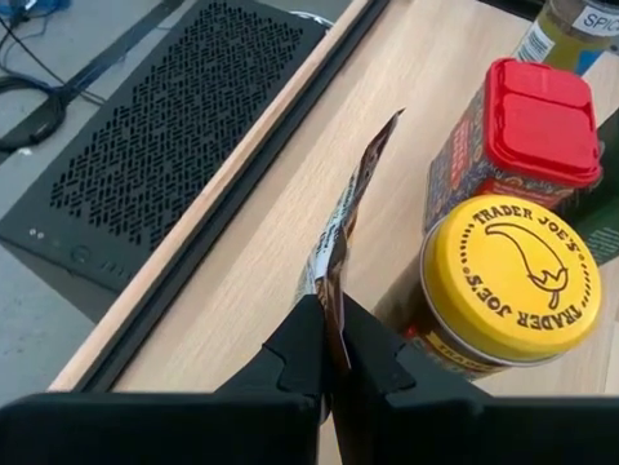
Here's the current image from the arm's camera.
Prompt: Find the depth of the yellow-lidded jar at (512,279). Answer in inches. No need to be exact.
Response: 4 inches.

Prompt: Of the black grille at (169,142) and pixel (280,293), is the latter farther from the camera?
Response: No.

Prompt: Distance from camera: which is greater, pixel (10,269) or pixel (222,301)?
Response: Pixel (10,269).

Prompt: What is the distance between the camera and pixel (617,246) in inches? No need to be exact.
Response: 8 inches.

